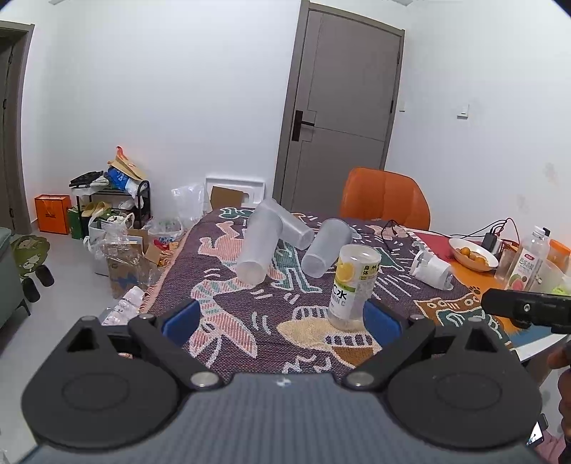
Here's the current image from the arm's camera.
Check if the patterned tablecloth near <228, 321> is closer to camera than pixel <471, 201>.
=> yes
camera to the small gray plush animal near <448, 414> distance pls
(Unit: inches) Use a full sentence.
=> I can't see the small gray plush animal here.
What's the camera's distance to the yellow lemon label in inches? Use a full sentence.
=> The yellow lemon label sits 13.9 inches from the camera.
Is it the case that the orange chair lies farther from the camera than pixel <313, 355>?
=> yes
